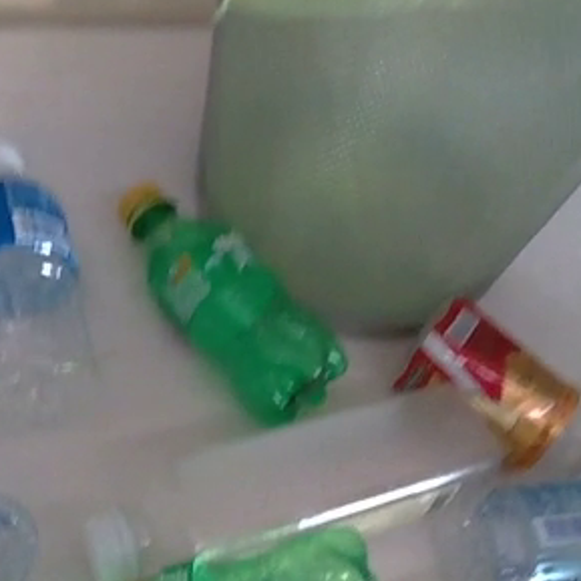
Because of the blue-labelled bottle near 15,276, which side of the frame is the safe lane, left or right?
A: left B: right
B
If an object sitting exactly at the photo's centre swapped places with the red-and-gold bottle near 501,376, which way would that object move, left or right?
A: left B: right
B
Packing a shelf left to right in the order shown in the photo, does the small green bottle near 248,316 go in before or after the red-and-gold bottle near 501,376?
A: before B: after
A
If a gradient fades the image to black at its top edge, which of the blue-labelled bottle near 15,276 or the red-and-gold bottle near 501,376 would be dimmed more?
A: the blue-labelled bottle B: the red-and-gold bottle
A
If a divider were set up midway between the small green bottle near 248,316 and the blue-labelled bottle near 15,276, which compartment would the small green bottle near 248,316 end up in, from the camera's view: right or left?
A: right B: left
A
